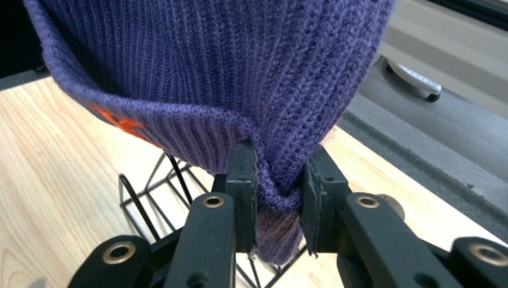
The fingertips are 0.229 meters off the table.
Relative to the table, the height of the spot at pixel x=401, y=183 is 0.000 meters.
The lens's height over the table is 0.316 meters.
